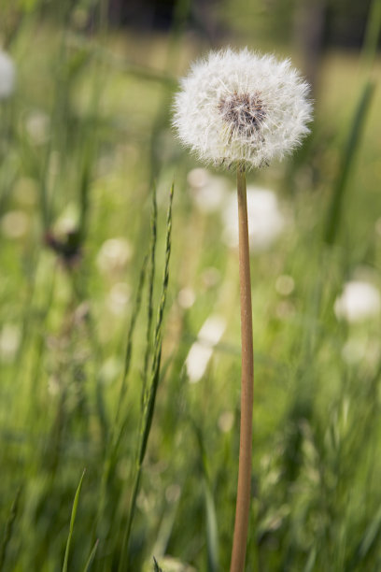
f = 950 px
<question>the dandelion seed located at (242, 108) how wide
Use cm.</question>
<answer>4.4cm</answer>
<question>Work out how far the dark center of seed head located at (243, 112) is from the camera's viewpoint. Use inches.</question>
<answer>12.0in</answer>
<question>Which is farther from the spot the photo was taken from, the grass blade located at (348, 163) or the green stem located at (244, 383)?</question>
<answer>the grass blade</answer>
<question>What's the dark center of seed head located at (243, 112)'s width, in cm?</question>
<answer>1.5cm</answer>
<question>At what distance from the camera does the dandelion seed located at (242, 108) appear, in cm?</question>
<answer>30.5cm</answer>
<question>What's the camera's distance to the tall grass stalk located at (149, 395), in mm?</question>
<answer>299mm</answer>
